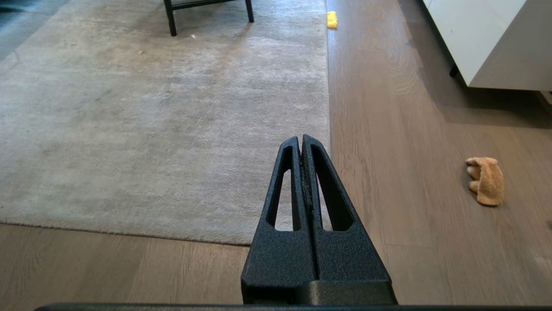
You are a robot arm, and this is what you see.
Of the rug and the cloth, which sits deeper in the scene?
The rug.
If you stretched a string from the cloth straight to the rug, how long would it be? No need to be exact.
About 102 centimeters.
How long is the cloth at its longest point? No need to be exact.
About 14 centimeters.
